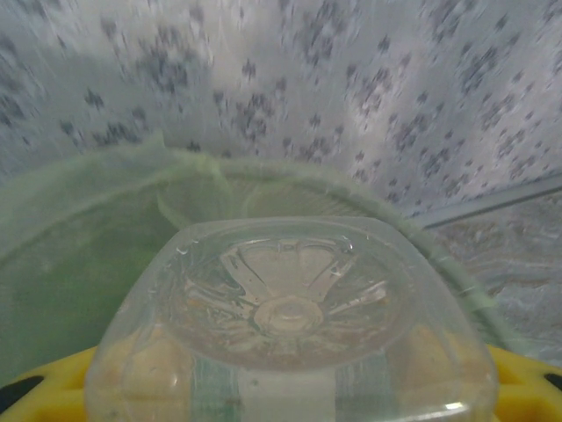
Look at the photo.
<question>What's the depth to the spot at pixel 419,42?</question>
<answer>294mm.</answer>
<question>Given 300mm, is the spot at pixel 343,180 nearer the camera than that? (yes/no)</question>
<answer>Yes.</answer>
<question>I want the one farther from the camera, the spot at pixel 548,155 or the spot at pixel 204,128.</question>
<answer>The spot at pixel 548,155.</answer>
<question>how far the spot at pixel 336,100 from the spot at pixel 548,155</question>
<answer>408mm.</answer>
